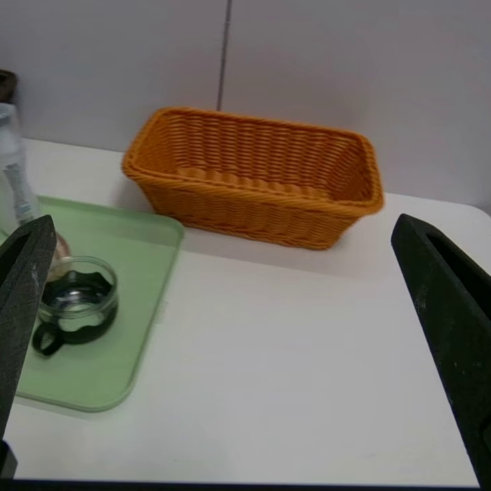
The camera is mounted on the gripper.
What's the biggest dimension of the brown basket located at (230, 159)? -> That's around 286 millimeters.
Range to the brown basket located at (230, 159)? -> Close to 631 millimeters.
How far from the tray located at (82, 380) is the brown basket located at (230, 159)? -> Just about 380 millimeters.
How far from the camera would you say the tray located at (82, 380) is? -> The camera is 383 millimeters from the tray located at (82, 380).
